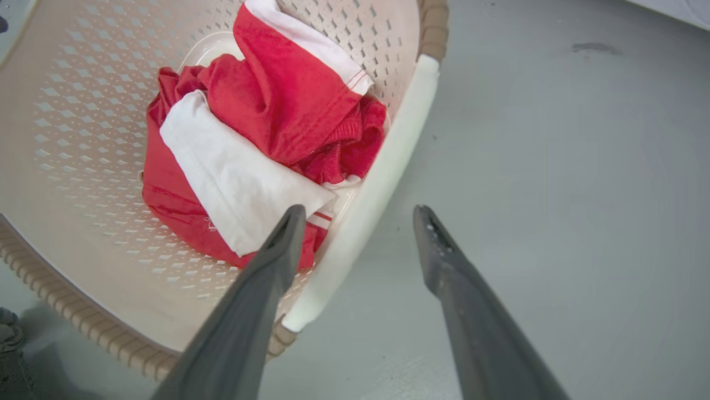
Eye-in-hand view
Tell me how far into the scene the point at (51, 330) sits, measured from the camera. 0.326 m
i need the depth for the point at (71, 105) 0.245 m
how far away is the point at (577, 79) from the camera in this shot 0.246 m
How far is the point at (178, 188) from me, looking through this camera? 0.232 m
